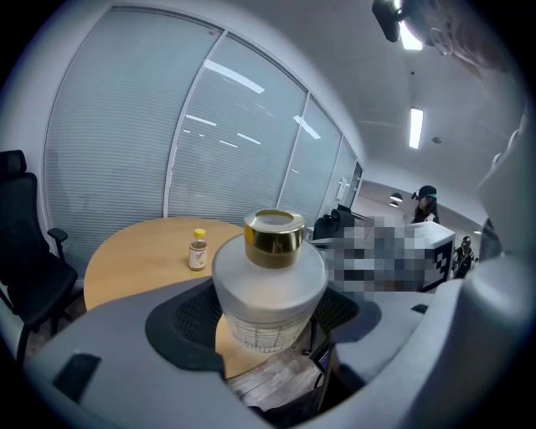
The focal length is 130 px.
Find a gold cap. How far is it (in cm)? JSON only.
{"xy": [272, 233], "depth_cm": 4.8}
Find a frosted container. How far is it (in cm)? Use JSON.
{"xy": [266, 304], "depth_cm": 4.9}
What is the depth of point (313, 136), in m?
1.44
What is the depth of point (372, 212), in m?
3.33
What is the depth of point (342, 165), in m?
2.18
